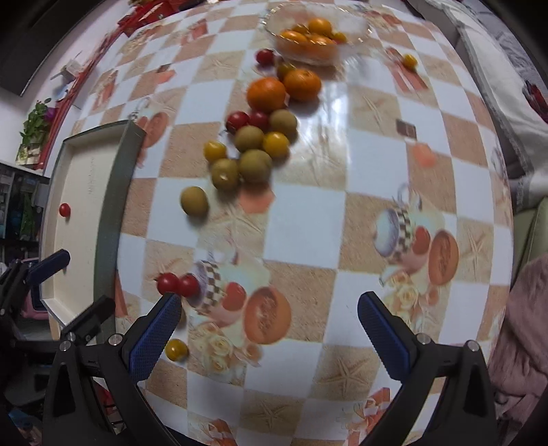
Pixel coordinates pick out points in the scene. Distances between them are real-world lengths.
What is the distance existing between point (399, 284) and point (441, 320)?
0.07 m

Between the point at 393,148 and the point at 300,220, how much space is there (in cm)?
11.8

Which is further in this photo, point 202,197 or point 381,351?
point 202,197

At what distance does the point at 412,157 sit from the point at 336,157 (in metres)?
0.08

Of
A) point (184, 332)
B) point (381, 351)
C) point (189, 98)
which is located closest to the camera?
point (381, 351)

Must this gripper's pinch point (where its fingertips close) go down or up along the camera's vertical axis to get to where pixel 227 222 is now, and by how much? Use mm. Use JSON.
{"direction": "up", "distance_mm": 47}

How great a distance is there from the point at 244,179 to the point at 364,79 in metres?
0.19

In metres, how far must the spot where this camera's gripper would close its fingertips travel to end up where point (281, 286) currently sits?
0.04

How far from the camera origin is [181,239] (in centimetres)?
19.0

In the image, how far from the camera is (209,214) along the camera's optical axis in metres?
0.19

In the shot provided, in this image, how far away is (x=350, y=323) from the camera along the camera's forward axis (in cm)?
16.1

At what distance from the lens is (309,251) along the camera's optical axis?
0.17 metres

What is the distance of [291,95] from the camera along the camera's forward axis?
17.3cm

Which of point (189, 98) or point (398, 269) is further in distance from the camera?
point (189, 98)

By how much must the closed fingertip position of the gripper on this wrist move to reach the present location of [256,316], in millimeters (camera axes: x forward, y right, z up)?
(44, -12, -35)

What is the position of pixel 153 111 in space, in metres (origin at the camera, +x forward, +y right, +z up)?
(0.213, -0.153, 0.162)

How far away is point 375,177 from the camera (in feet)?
0.55

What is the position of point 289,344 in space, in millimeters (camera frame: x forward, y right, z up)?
(167, 18, -96)

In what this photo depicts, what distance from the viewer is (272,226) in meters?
0.18

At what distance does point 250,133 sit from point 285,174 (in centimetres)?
4.7

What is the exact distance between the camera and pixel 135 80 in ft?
0.76

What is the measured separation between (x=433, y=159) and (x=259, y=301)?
0.730 ft

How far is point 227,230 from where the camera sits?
184 mm

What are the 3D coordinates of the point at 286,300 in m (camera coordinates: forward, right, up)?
(0.171, 0.014, -0.055)

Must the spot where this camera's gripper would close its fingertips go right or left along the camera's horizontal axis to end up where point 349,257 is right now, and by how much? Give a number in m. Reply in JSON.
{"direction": "right", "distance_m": 0.066}

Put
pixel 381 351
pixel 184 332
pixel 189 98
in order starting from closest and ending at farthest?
1. pixel 381 351
2. pixel 184 332
3. pixel 189 98

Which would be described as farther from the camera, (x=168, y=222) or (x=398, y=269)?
(x=168, y=222)
